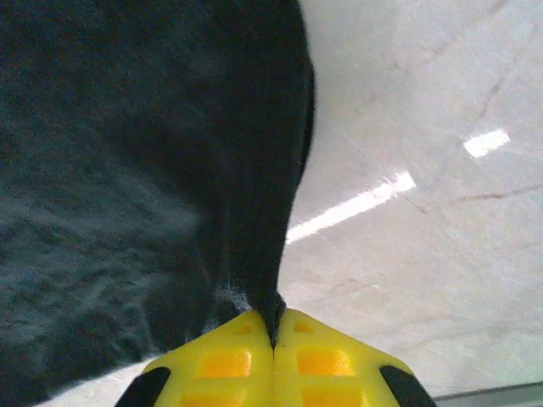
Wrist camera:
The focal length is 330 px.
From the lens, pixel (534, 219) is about 13.2 cm away.
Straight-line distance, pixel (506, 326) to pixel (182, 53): 19.2 cm.
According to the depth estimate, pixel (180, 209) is 16.0 cm from the camera.
